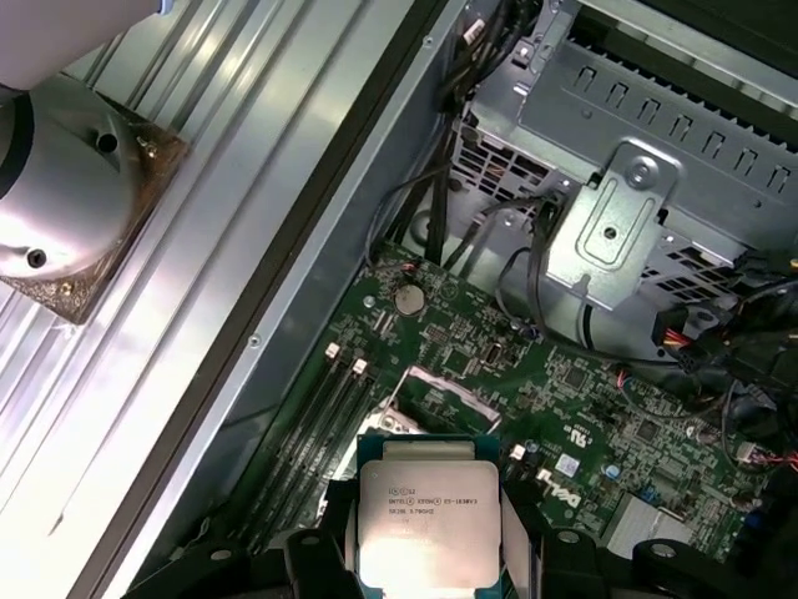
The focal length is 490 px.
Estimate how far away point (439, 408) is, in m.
0.332
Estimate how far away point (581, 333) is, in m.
0.346
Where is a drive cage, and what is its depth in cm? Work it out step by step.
Position in the image: (624, 212)
Opposite edges: (570, 289), (673, 88)
Apparent size = sqrt((673 - 570)^2 + (289 - 88)^2) = 226 px
Physical size: about 12.3 cm
Distance = focal length * physical size / apparent size = 490 * 12.3 / 226 = 26.7 cm
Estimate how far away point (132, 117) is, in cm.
36.7
